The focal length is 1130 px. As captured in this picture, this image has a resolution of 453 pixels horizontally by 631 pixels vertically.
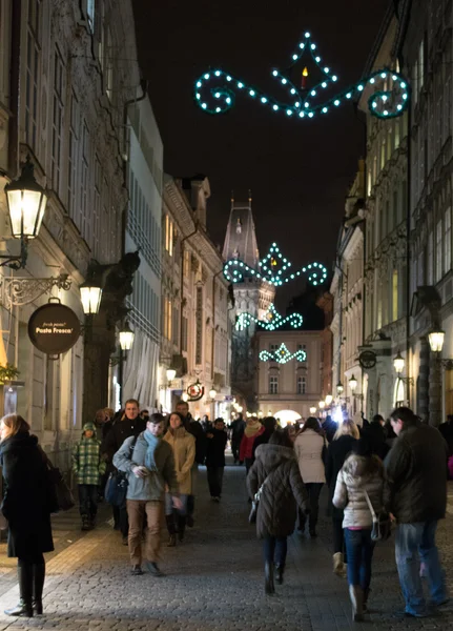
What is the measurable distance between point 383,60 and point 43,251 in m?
30.7

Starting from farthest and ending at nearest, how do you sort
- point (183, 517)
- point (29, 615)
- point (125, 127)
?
1. point (125, 127)
2. point (183, 517)
3. point (29, 615)

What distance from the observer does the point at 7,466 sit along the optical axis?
9.77 metres

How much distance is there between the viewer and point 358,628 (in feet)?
30.2

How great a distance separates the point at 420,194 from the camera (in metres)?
35.8

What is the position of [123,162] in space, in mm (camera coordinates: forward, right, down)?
(36531, -3326, -4938)

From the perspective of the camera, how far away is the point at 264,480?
11352 millimetres

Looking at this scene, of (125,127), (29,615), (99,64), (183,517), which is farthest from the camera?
(125,127)

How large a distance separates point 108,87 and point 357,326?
29.6 m

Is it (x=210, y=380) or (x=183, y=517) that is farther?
(x=210, y=380)

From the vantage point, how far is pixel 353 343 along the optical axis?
203 feet

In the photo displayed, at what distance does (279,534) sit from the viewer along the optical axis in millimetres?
11227

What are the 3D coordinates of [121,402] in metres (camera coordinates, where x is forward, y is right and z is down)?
(28.36, -2.63, 2.17)

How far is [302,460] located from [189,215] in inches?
1821

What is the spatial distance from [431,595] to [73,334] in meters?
6.94

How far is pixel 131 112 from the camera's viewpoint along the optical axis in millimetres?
39531

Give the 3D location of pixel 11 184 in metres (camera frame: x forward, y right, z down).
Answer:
(12.73, -2.42, -1.47)

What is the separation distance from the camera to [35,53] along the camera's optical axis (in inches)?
746

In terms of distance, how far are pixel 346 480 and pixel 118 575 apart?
3.47 metres

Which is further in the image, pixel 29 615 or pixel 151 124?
pixel 151 124

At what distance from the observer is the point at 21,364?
19328 millimetres

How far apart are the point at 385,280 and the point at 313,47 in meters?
30.2

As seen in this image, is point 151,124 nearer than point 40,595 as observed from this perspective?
No
